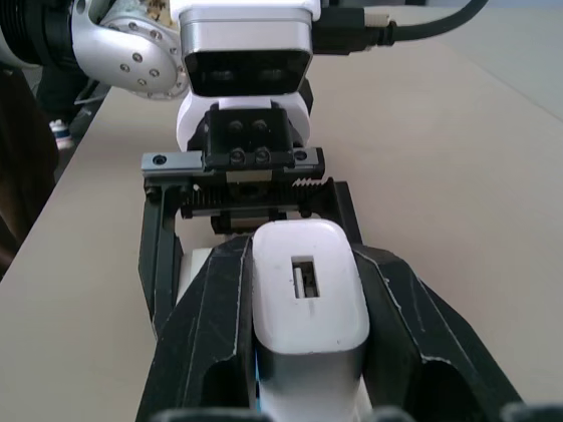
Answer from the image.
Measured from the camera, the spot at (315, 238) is 3.6 inches away.
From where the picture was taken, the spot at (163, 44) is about 9.1 inches away.
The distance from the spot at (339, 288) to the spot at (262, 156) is 3.4 inches.
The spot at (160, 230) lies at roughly 5.7 inches from the camera.
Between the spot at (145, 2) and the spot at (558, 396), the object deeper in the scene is the spot at (145, 2).
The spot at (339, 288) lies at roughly 3.1 inches from the camera.
